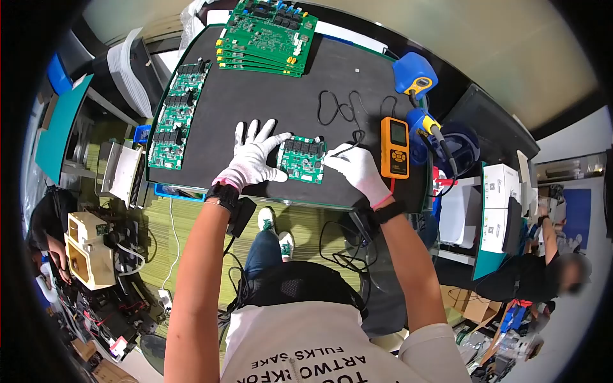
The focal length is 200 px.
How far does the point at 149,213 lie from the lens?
0.987 m

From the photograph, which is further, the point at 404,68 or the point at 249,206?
the point at 404,68

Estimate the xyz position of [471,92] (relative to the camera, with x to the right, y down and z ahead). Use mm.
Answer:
(713, -479, 620)

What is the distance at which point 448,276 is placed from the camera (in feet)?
3.639

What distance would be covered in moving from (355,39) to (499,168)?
0.855 meters

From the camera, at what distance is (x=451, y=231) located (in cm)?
97.6

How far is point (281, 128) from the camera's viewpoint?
0.390 meters

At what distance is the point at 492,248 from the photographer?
605mm

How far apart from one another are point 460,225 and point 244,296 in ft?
3.775

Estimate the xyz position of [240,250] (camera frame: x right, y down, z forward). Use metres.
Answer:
(-0.512, 0.355, 1.140)

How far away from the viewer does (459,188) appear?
1.007 m

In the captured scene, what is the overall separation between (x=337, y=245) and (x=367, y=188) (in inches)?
38.96

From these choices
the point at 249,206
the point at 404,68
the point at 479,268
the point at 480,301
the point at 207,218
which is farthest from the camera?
the point at 480,301

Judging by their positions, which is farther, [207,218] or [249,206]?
[249,206]

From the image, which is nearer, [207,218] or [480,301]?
[207,218]

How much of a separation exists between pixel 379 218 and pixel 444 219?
968 millimetres

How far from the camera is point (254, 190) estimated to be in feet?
1.196

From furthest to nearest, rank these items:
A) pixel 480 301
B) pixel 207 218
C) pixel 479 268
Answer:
pixel 480 301 → pixel 479 268 → pixel 207 218

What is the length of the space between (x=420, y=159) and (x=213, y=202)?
47.6 centimetres

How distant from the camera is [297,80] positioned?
0.400m

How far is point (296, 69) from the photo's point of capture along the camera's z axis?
37.2 cm

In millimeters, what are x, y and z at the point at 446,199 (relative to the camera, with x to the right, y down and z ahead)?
(809, 34, 1074)

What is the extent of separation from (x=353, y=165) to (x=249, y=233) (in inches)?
43.49
